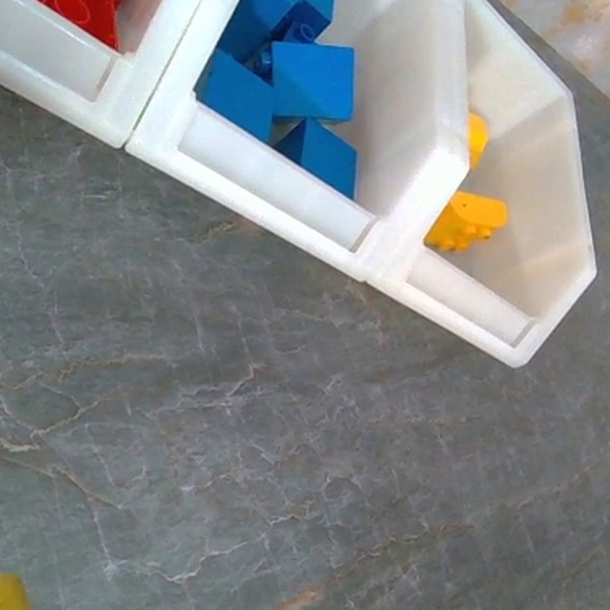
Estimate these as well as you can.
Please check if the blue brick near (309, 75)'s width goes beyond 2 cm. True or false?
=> True.
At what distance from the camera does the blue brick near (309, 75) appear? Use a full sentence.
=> The blue brick near (309, 75) lies at roughly 28.8 cm from the camera.
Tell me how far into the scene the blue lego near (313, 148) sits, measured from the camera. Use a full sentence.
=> The distance from the camera to the blue lego near (313, 148) comes out to 28.7 cm.
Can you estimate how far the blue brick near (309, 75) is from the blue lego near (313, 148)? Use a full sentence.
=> The estimated distance from the blue brick near (309, 75) to the blue lego near (313, 148) is 3.4 cm.
